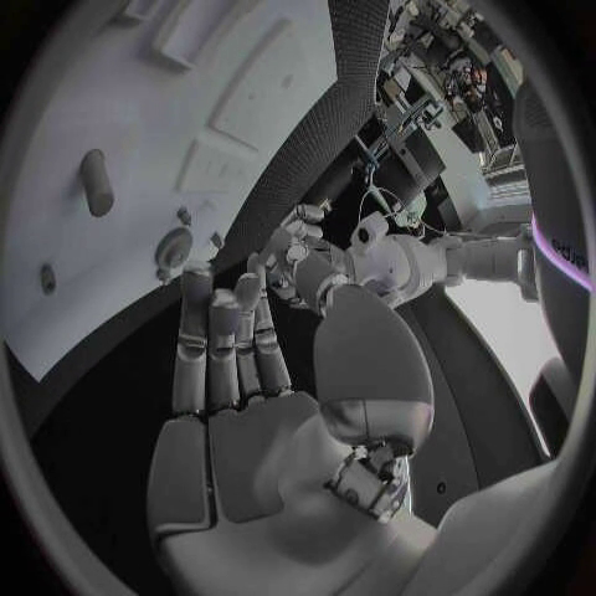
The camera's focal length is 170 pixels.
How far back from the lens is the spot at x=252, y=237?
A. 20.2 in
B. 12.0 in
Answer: A. 20.2 in
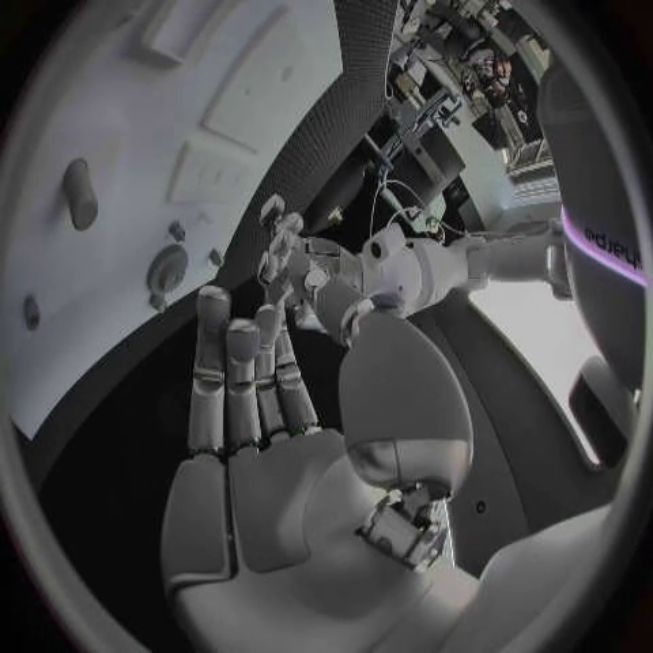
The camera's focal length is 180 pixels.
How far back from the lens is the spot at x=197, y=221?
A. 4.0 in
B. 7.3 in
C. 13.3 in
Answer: B. 7.3 in
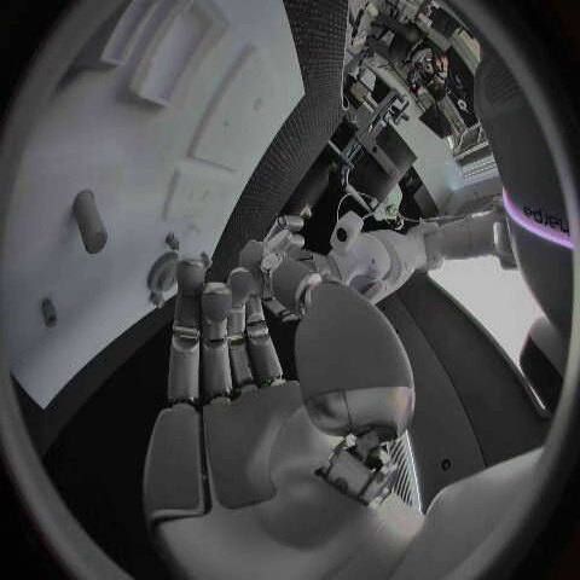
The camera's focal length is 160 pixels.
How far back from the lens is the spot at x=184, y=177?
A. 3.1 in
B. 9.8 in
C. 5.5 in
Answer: C. 5.5 in
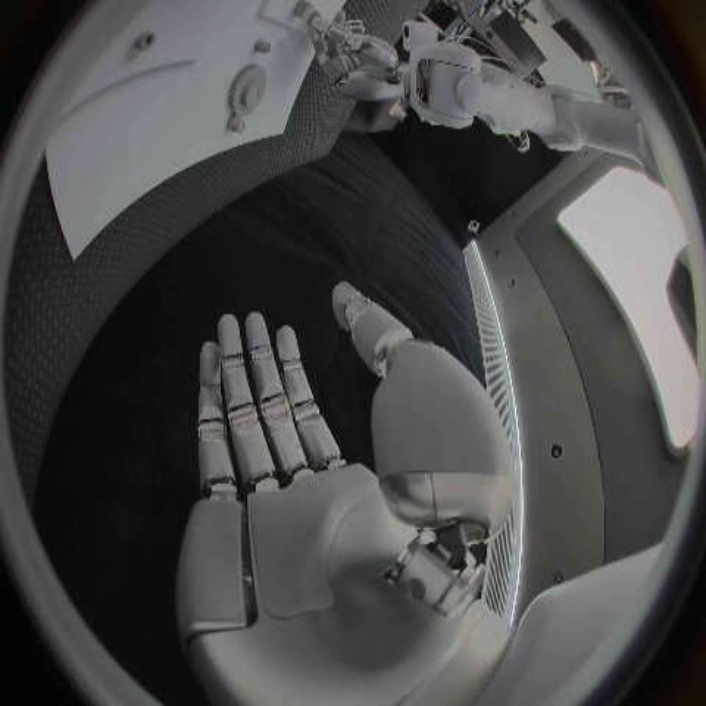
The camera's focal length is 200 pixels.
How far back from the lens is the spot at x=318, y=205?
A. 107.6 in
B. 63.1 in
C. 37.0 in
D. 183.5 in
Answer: C. 37.0 in
